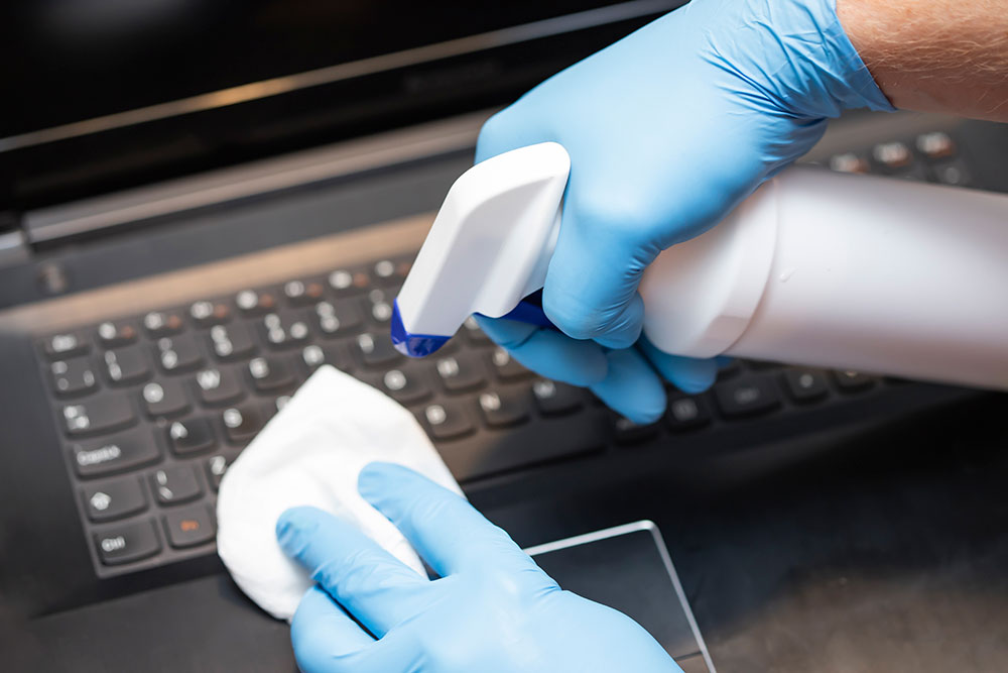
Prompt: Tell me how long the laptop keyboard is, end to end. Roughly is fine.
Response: 323 mm

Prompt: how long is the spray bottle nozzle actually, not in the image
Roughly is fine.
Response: 73 mm

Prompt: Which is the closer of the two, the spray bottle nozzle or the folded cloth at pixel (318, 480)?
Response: The spray bottle nozzle

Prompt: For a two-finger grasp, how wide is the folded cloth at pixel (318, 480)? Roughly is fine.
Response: 77 mm

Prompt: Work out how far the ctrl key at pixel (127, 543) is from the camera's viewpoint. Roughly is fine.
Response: 399 mm

